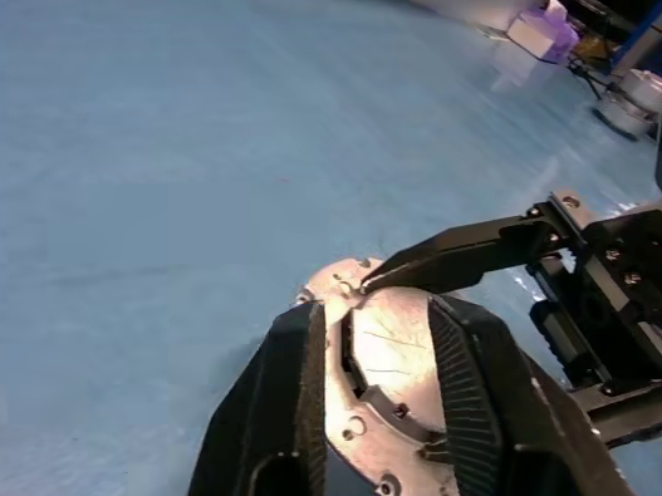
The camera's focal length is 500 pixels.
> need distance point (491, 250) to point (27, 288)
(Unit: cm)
16.1
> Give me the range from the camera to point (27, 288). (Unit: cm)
16.5
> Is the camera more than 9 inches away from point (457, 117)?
yep
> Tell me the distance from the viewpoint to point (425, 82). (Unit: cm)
49.7
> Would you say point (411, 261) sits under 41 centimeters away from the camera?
yep
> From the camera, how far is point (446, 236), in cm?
17.8
